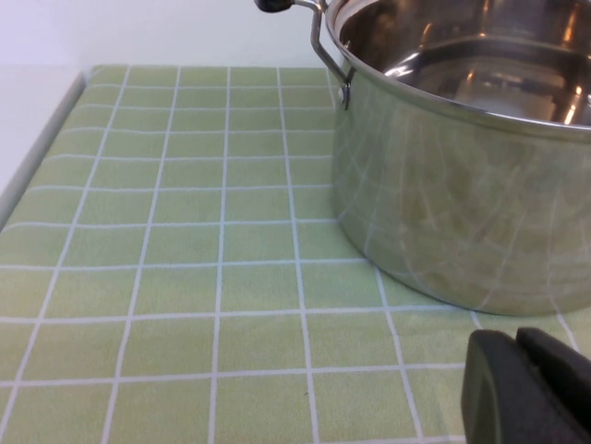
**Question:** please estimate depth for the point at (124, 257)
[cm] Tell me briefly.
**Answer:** About 35 centimetres.

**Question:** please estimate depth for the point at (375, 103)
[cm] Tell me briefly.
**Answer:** About 27 centimetres.

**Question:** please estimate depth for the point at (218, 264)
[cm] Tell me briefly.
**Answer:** About 35 centimetres.

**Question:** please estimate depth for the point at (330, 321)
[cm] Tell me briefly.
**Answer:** About 31 centimetres.

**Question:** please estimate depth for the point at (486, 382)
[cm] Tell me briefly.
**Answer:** About 9 centimetres.

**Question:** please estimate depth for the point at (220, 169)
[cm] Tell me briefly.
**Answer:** About 43 centimetres.

